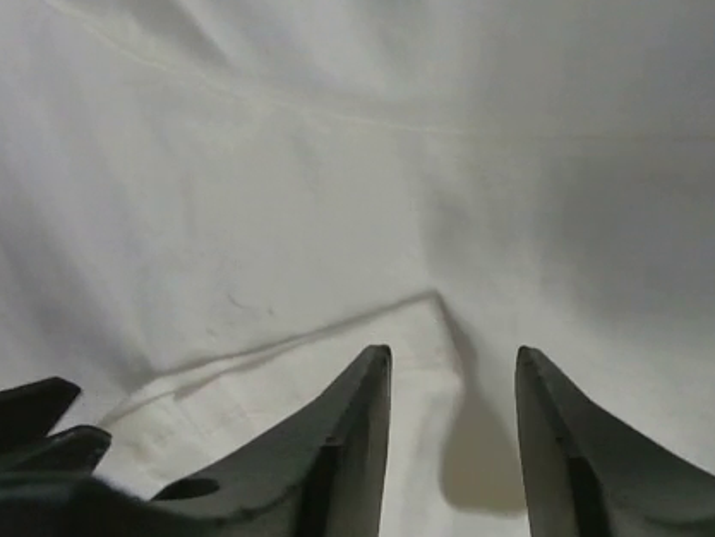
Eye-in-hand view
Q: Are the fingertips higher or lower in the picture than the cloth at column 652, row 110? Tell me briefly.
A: In the picture, the fingertips appear lower than the cloth at column 652, row 110.
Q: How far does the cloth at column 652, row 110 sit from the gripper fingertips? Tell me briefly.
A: Roughly 0.067 meters.
